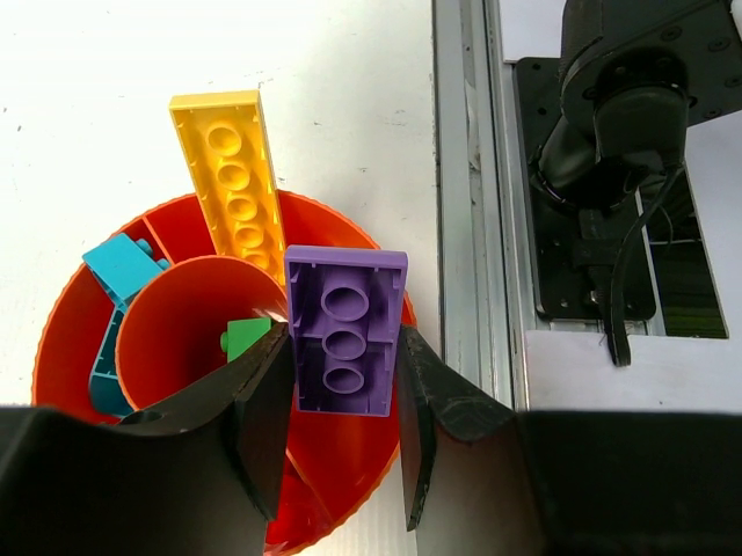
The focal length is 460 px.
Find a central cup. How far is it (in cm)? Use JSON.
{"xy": [168, 346], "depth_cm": 17.4}
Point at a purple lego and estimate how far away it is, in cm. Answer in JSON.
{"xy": [346, 292], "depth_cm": 13.1}
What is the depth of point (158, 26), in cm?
35.5
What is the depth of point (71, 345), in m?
0.185
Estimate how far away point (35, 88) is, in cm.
33.5
